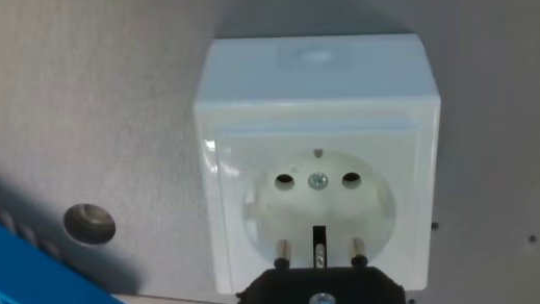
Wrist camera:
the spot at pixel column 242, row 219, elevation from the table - 4.9 centimetres
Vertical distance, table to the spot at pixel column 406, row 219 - 5.0 centimetres
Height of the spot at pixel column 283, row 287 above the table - 9.3 centimetres
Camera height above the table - 18.6 centimetres
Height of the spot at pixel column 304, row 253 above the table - 4.3 centimetres
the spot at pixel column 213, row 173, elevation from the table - 4.8 centimetres
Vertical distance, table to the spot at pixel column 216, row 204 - 4.8 centimetres
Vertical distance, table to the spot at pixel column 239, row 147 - 4.8 centimetres
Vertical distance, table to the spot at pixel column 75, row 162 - 0.0 centimetres
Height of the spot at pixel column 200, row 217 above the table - 0.0 centimetres
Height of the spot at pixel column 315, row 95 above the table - 4.2 centimetres
